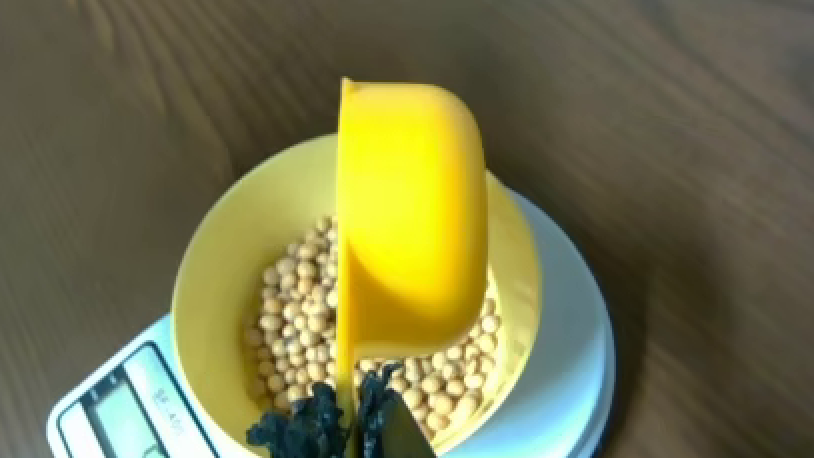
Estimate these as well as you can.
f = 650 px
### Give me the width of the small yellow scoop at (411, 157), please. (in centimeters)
2.8 cm.

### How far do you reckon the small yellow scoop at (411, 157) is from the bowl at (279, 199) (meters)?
0.131 m.

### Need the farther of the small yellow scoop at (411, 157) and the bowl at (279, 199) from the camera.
The bowl.

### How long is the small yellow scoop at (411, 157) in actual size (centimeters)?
5.3 cm.

